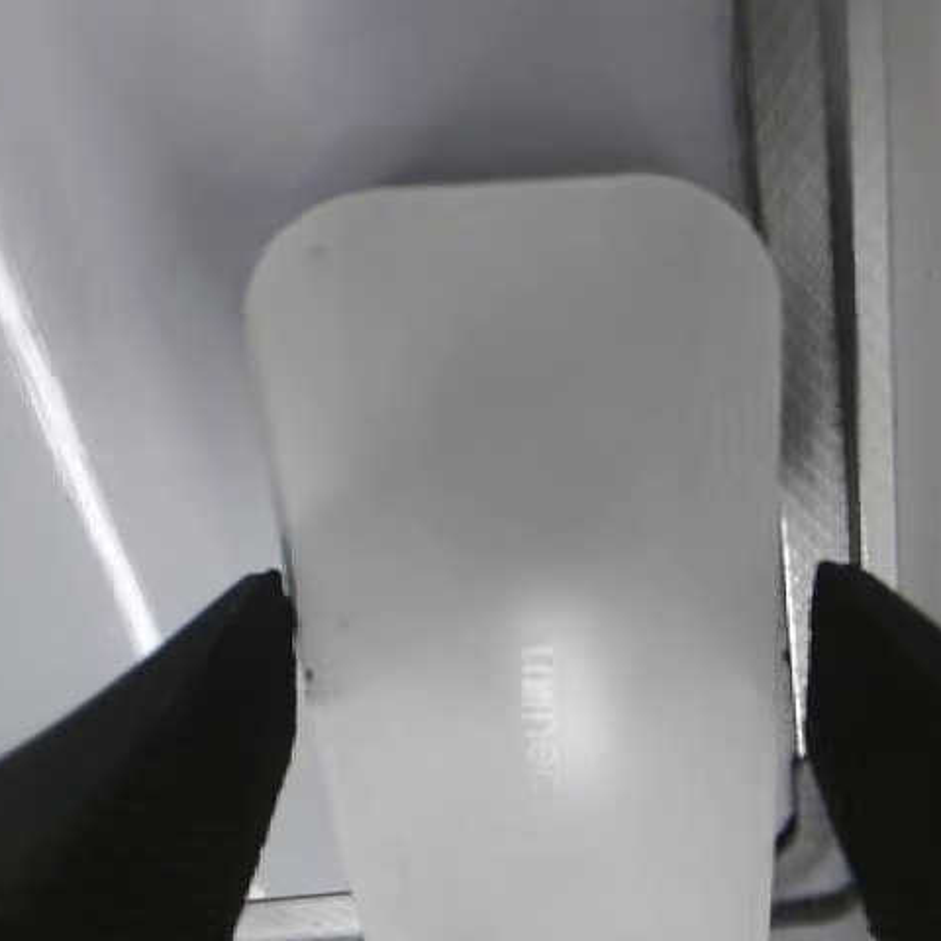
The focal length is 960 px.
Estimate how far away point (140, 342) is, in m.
0.145
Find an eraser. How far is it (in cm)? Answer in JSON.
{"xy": [536, 587], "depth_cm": 11.8}
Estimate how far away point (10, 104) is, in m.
0.132
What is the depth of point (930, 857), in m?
0.086
